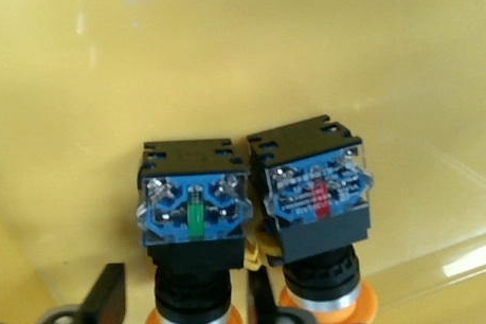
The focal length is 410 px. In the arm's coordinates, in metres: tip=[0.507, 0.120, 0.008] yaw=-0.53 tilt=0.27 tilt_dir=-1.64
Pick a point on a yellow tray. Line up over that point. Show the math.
Yellow tray: pixel (64, 25)
Spot straight below the gripper: (189, 288)
Error right in the picture ~ -0.036 m
Error up in the picture ~ 0.102 m
Picture right, in the arm's axes = (cos(yaw), sin(yaw)) = (cos(-0.53), sin(-0.53)) = (0.863, -0.506)
Picture up, in the arm's axes = (-sin(yaw), cos(yaw)) = (0.506, 0.863)
Move = error right * picture right + error up * picture up = -0.036 * (0.863, -0.506) + 0.102 * (0.506, 0.863) = (0.021, 0.106) m
Target = tip + move = (0.507, 0.120) + (0.021, 0.106) = (0.528, 0.226) m
Length of the move = sqrt(0.021**2 + 0.106**2) = 0.108 m
Lined up already (within 0.02 m)? 0.108 >= 0.02, so no
